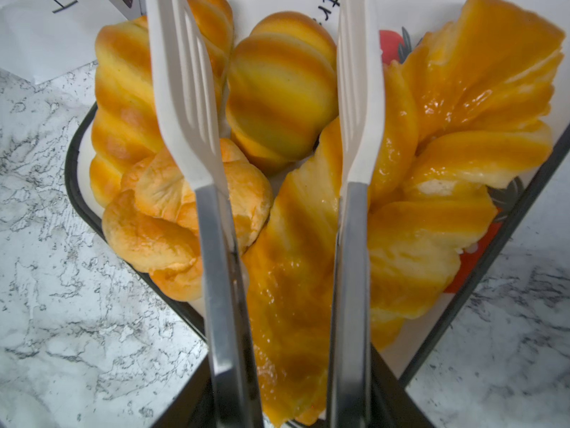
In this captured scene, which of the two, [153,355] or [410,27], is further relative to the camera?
[153,355]

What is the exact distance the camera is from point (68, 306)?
195 millimetres

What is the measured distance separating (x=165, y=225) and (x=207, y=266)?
7.5 centimetres

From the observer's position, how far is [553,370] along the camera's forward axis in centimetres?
12.6

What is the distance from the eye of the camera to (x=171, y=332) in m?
0.175

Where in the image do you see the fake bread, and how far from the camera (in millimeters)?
(281, 88), 120 millimeters

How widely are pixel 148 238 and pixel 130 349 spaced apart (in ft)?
0.352

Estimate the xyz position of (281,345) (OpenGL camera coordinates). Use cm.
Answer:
(-0.1, -5.7, -11.4)

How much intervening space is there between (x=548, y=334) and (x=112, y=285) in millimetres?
281

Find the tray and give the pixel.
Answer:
[555,159]

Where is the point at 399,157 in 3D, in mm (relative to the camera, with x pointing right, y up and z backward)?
(57, 26, -115)

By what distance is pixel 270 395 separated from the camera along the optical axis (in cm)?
11.2

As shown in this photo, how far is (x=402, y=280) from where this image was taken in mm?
109

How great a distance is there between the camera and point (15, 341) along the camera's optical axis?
0.203m

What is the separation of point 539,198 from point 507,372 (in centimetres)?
9.3

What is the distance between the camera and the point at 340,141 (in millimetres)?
118

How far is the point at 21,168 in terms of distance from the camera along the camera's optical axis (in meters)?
0.215

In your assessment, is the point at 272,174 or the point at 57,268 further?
the point at 57,268

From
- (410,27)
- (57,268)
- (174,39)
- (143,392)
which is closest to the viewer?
(174,39)
